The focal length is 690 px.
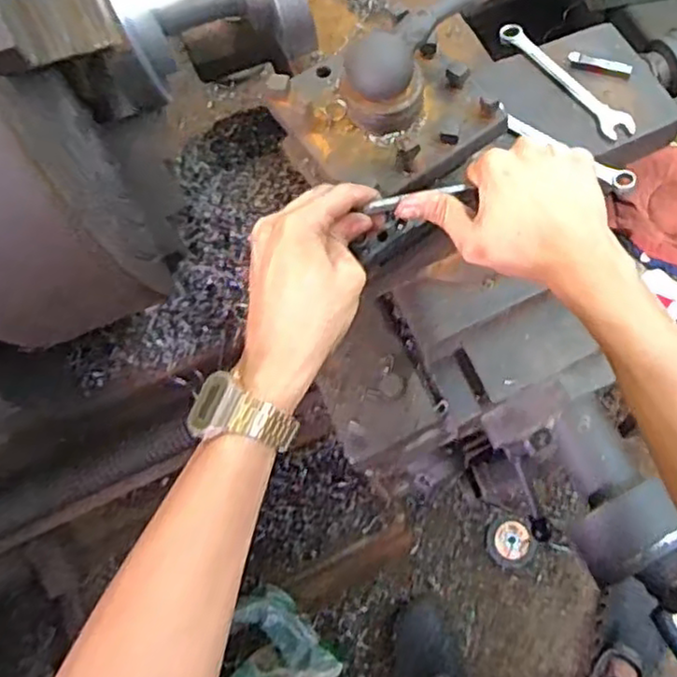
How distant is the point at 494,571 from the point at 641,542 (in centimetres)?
89.0

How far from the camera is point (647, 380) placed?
35.9cm

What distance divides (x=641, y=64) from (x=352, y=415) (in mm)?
429

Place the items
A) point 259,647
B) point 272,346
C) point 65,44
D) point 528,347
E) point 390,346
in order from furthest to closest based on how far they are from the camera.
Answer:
point 259,647, point 390,346, point 528,347, point 65,44, point 272,346

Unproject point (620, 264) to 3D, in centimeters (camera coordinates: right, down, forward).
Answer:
(16.4, -4.2, 37.8)

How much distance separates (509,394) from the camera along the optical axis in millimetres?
640

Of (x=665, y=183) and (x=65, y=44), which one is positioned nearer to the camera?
(x=65, y=44)

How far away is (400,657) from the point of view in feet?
4.558

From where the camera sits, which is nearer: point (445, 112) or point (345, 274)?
point (345, 274)

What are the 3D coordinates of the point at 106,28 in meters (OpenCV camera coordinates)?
(-0.172, -0.237, 0.533)

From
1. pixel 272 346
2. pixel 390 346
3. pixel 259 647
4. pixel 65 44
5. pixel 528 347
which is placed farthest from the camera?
pixel 259 647

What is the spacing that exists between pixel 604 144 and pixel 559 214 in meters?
0.226

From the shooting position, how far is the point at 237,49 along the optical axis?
0.870 metres

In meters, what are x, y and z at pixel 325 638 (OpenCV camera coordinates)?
(-0.005, 0.525, 1.393)

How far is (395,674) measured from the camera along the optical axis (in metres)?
1.382

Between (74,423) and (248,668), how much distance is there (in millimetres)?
414

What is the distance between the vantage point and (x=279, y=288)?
41.3 centimetres

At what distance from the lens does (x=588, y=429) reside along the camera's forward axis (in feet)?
2.028

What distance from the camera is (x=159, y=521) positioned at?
1.312 ft

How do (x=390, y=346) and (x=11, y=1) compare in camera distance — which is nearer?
(x=11, y=1)

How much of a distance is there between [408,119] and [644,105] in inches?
9.70

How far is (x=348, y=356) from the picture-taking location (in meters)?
0.701

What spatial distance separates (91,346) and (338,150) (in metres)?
0.485
